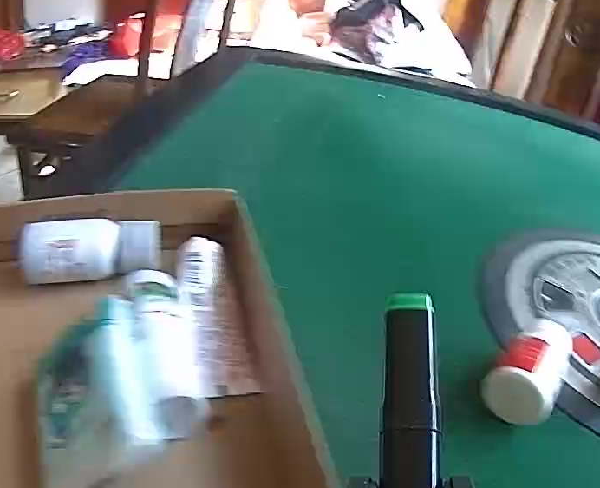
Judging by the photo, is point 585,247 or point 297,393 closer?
point 297,393

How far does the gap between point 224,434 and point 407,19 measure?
1781 mm

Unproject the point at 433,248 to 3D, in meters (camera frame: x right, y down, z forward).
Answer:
(0.092, 0.002, 0.363)

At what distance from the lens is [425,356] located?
129 mm

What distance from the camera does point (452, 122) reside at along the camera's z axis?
1.888ft

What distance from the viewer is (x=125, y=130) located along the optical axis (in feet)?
1.599

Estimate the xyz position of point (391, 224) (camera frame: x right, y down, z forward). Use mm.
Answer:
(66, -15, 383)

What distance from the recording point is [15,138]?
3.732 ft

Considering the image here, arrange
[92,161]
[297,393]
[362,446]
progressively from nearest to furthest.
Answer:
[297,393]
[362,446]
[92,161]

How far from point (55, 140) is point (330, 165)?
0.905 m

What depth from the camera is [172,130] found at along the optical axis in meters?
0.490

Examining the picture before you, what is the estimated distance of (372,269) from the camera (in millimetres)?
336

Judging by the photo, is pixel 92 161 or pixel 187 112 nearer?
pixel 92 161

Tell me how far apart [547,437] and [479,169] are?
11.85 inches

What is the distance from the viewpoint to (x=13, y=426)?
0.689 feet

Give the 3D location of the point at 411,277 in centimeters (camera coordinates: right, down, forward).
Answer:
(7.1, 2.1, 33.4)

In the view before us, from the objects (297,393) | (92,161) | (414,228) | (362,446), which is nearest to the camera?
(297,393)

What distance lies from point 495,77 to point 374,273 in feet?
3.818

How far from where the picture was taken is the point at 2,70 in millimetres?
2112

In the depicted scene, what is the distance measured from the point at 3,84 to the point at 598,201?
249.2 centimetres

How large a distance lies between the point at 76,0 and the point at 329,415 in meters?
2.731

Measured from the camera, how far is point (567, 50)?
1153 millimetres

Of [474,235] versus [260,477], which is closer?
[260,477]
